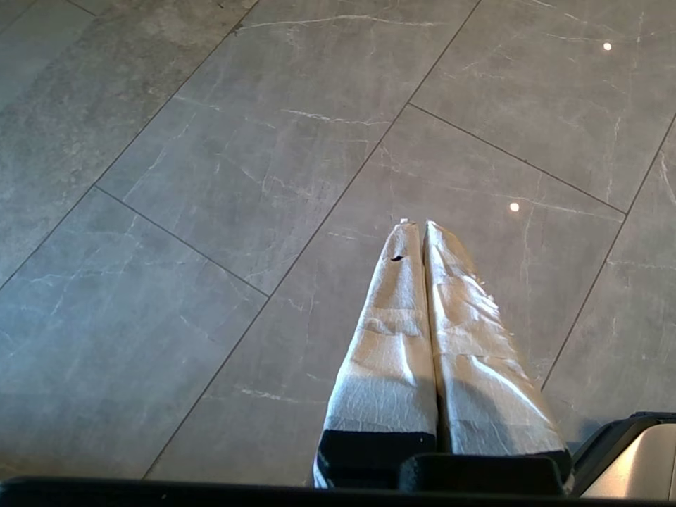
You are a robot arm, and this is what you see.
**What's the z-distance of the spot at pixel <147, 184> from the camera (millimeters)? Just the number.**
800

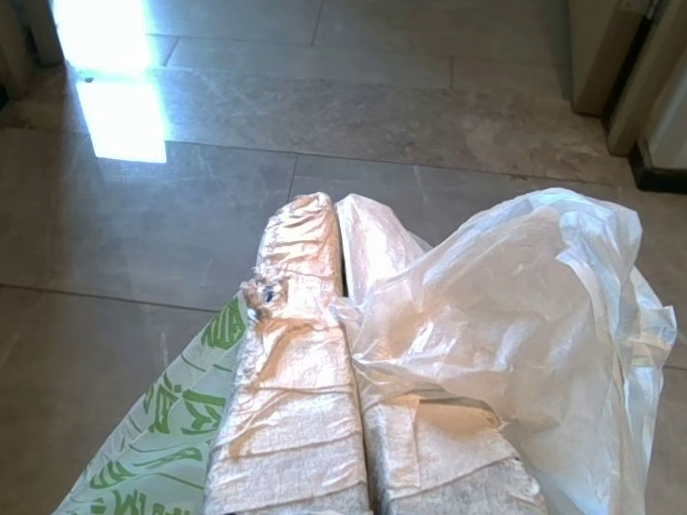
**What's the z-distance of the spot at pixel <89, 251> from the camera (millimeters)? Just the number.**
975

